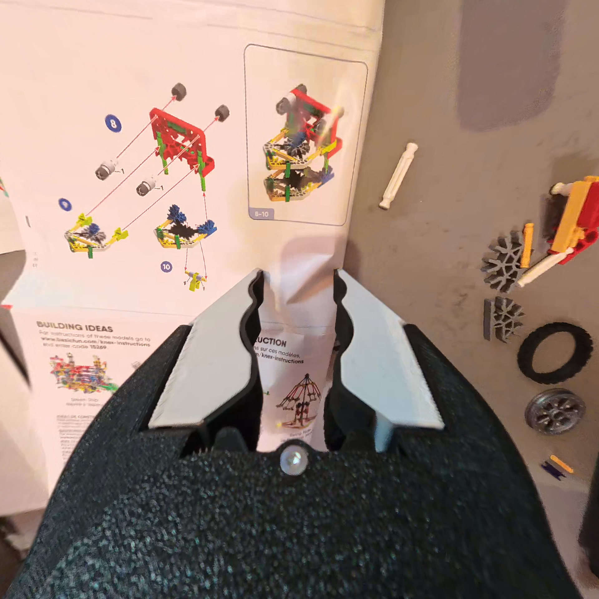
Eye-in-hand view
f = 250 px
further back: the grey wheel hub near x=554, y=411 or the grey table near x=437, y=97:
grey wheel hub
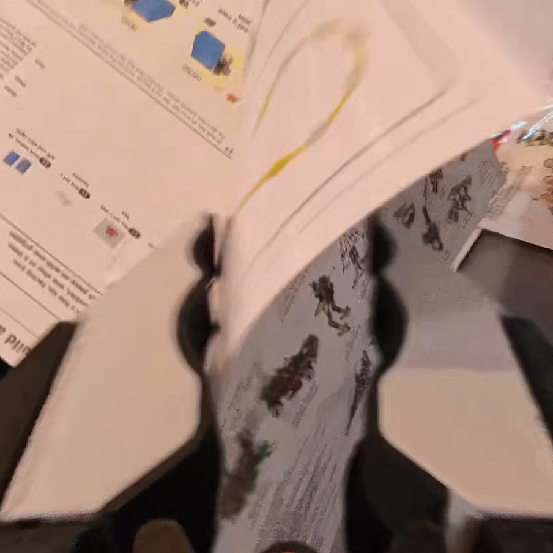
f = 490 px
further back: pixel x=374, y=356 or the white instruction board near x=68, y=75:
white instruction board near x=68, y=75
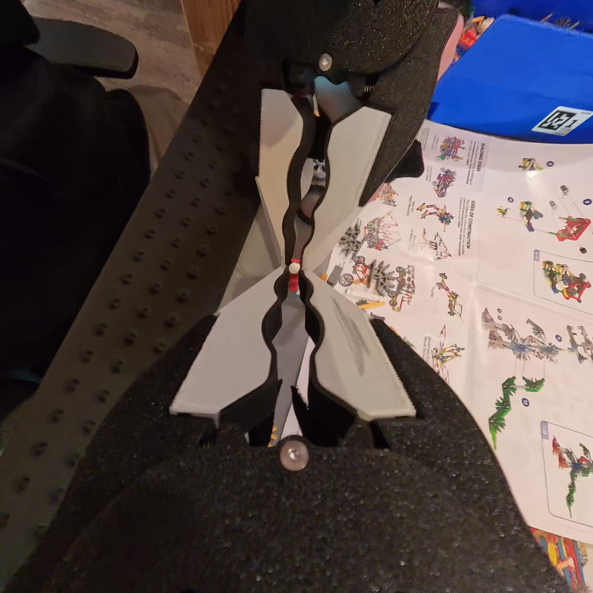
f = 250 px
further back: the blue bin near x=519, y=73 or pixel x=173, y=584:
blue bin near x=519, y=73
